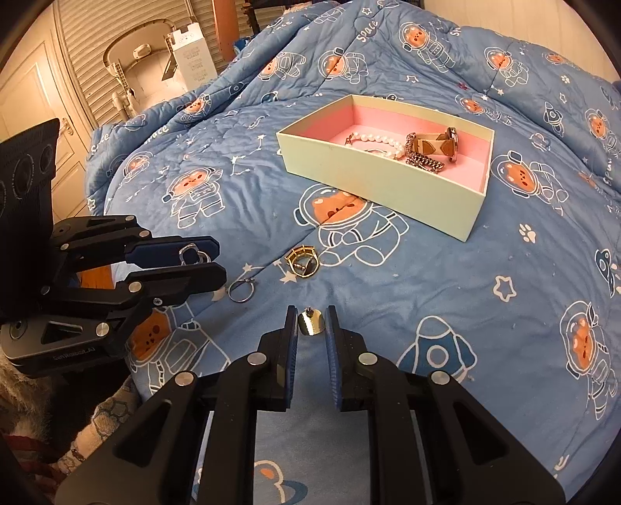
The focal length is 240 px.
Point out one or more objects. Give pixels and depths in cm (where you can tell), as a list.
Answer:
- small gold stud earring [310,322]: 11.7 cm
- pearl bracelet [378,138]
- white carton [193,49]
- pale green box [388,185]: 17.7 cm
- tan-strapped watch [434,145]: 20.5 cm
- silver ring [193,252]

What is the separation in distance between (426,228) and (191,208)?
0.231 m

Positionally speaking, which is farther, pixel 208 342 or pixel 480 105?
pixel 480 105

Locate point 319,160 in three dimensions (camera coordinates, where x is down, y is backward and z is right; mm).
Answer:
(-83, -208, 9)

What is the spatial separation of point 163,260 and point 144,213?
0.190 metres

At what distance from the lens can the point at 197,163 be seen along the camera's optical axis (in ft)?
1.031

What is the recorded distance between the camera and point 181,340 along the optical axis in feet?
0.458

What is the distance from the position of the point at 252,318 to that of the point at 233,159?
0.233 m

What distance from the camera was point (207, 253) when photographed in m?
0.136

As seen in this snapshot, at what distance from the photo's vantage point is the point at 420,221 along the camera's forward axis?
0.179 m

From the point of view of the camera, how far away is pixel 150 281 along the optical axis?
3.89 inches

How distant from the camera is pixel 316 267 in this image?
0.551 ft

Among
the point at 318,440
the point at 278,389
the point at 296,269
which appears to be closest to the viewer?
the point at 278,389

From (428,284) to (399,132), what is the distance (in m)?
0.225

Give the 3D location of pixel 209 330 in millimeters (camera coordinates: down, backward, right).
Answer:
(53, -143, -67)

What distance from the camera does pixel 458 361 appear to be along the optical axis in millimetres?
105

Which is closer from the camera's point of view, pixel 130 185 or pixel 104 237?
pixel 104 237

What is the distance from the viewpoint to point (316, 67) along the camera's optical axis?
15.45 inches
